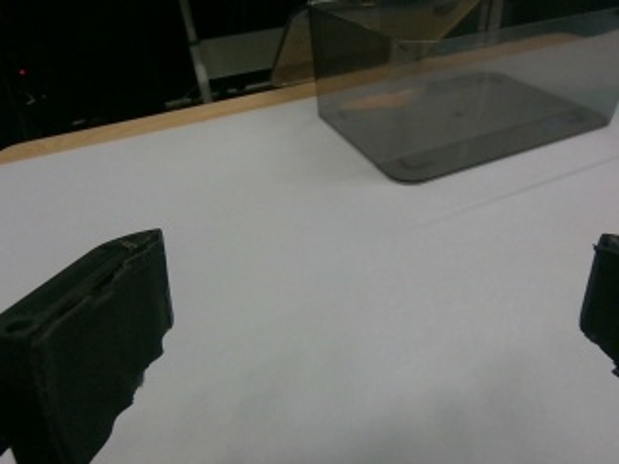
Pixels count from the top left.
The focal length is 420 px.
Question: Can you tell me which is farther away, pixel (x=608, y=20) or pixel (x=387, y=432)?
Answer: Pixel (x=608, y=20)

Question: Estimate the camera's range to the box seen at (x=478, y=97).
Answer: 27.5 cm

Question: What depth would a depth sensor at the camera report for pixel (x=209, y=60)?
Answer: 165.8 cm

